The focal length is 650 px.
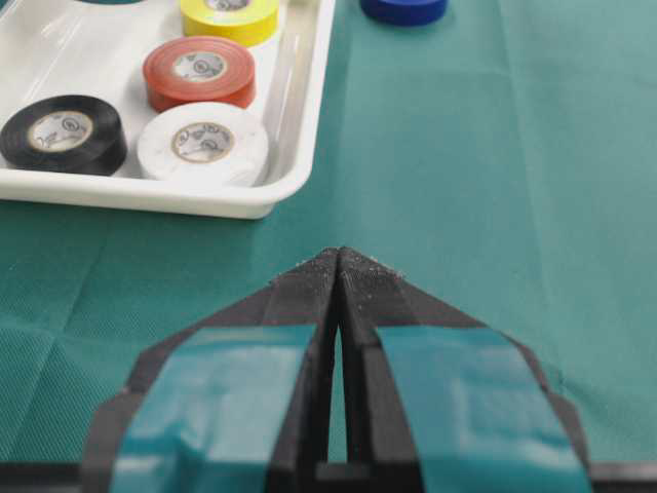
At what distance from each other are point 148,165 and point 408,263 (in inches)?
5.34

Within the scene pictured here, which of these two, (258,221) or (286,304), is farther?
(258,221)

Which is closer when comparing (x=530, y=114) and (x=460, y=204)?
(x=460, y=204)

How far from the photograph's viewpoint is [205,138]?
33.7cm

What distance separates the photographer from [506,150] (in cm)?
38.1

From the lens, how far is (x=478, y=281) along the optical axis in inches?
12.28

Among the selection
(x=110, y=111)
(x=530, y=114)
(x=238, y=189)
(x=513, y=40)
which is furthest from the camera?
(x=513, y=40)

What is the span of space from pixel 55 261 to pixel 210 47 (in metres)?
0.17

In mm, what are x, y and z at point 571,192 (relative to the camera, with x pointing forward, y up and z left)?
(359, 27, -140)

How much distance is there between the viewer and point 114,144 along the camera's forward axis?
13.13 inches

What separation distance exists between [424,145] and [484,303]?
0.12 meters

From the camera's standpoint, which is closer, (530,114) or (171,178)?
(171,178)

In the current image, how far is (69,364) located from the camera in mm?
275

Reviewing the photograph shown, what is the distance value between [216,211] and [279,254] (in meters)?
0.04

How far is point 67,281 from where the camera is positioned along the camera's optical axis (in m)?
0.30

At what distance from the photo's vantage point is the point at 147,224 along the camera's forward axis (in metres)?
0.33

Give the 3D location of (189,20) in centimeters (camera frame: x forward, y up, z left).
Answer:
(43.0, 14.6, 8.4)

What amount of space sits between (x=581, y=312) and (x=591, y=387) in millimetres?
40

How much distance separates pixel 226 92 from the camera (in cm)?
36.8

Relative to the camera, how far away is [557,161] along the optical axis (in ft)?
1.24

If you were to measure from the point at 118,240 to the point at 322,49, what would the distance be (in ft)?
0.52

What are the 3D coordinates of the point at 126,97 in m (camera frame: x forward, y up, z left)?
(0.402, 0.089, 0.117)

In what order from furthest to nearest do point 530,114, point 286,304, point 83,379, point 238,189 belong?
point 530,114 > point 238,189 > point 83,379 > point 286,304
